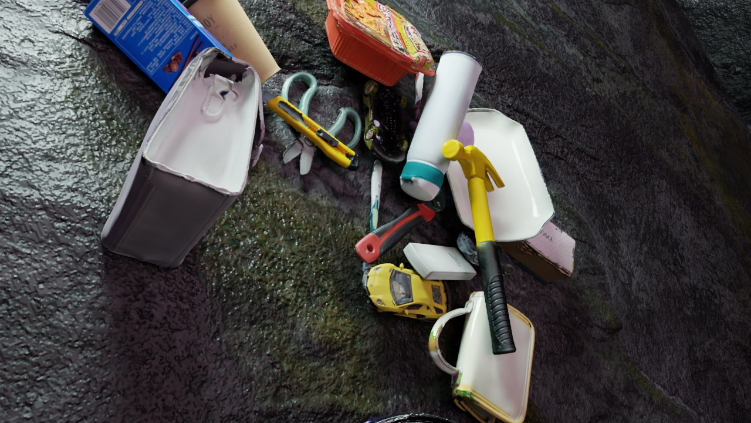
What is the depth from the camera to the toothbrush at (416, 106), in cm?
91.3
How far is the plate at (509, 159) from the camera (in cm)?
89.5
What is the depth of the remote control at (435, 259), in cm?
77.5
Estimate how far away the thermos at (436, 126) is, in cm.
81.6
